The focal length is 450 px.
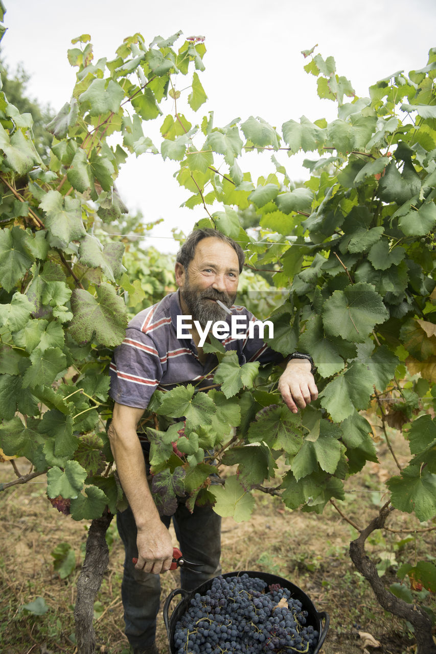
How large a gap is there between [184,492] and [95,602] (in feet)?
5.00

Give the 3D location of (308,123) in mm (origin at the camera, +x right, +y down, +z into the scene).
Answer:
(330, -738, 1644)

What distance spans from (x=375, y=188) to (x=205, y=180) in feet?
2.25

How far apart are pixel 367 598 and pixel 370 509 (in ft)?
3.50

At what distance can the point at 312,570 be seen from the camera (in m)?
2.95

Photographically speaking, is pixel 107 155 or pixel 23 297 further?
pixel 107 155

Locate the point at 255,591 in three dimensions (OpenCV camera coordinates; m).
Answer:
(0.16, 1.09, 1.87)

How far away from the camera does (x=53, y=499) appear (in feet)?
5.64

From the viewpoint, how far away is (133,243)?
265 inches

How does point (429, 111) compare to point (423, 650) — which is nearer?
point (429, 111)

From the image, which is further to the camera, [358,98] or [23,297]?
[358,98]

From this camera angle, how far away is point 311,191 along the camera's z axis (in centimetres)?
180

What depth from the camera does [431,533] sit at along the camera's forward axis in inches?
127

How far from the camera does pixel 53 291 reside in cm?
157

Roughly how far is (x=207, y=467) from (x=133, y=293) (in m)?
0.85

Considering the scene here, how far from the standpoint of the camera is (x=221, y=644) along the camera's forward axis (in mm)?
1685

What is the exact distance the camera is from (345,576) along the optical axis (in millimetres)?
2830

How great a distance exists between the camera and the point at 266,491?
2.01 metres

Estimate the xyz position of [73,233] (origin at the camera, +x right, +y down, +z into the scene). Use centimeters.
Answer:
(-50, -33, 158)

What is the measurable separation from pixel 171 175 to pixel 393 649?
2.44 meters

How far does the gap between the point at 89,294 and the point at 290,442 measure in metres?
0.89
